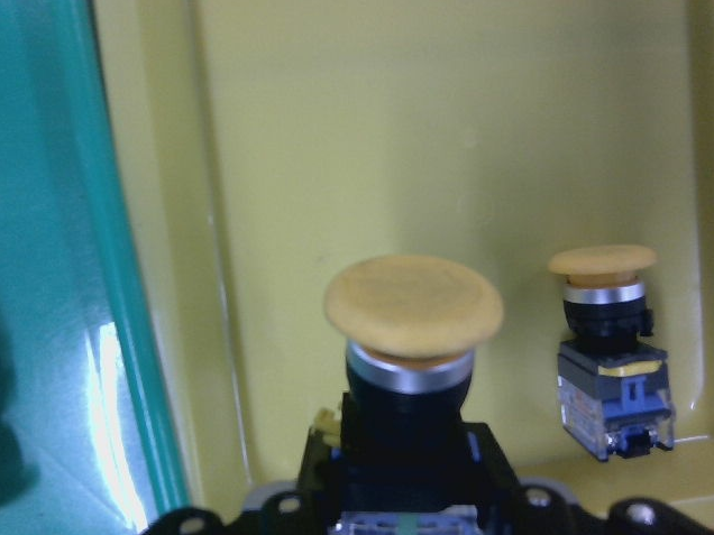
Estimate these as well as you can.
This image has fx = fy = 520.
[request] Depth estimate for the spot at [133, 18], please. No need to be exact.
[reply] 180 mm.
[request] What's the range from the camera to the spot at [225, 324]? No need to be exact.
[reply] That's 214 mm.
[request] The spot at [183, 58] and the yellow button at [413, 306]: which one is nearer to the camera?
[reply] Pretty sure it's the yellow button at [413, 306].
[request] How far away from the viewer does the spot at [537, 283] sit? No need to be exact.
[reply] Roughly 221 mm.
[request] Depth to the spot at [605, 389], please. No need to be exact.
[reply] I'd say 191 mm.
